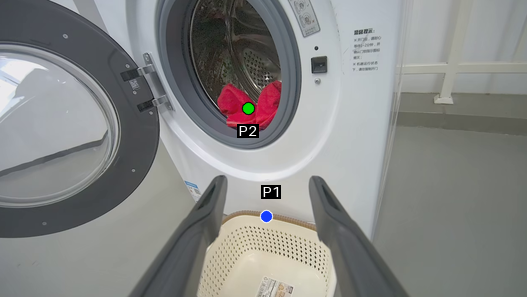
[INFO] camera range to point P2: 0.534 m
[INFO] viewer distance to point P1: 0.528 m
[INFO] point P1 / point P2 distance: 0.282 m
